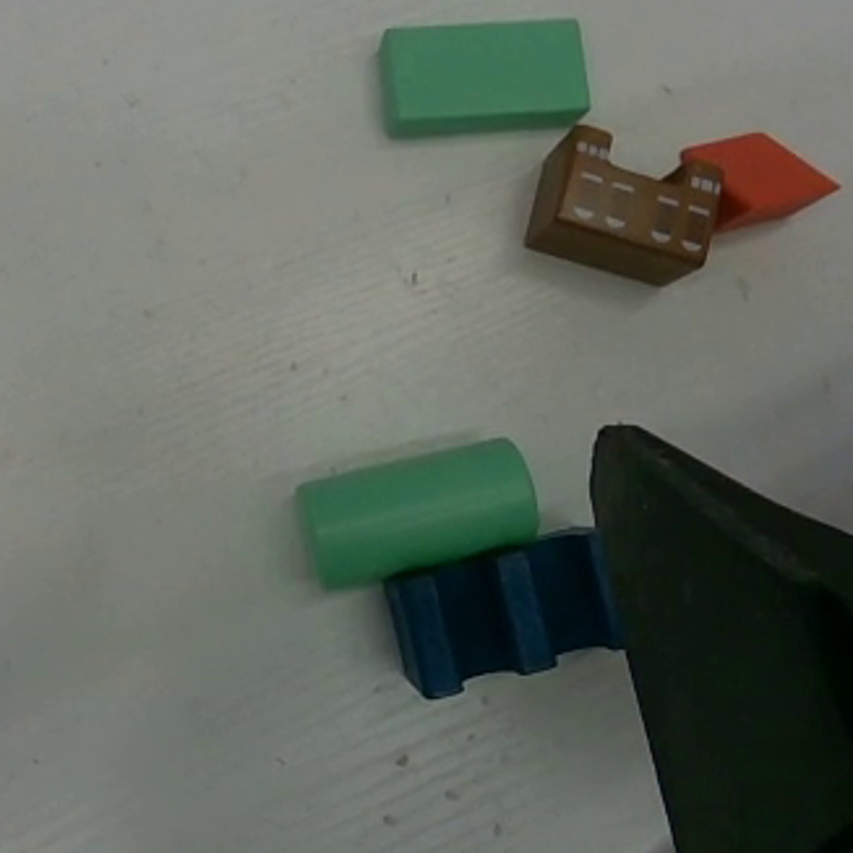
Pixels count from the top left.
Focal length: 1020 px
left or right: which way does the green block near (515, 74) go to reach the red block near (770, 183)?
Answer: right
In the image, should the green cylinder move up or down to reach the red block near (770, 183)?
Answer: up
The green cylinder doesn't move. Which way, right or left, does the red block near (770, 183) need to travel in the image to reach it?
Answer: left
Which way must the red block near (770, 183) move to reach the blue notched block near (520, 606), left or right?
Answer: left
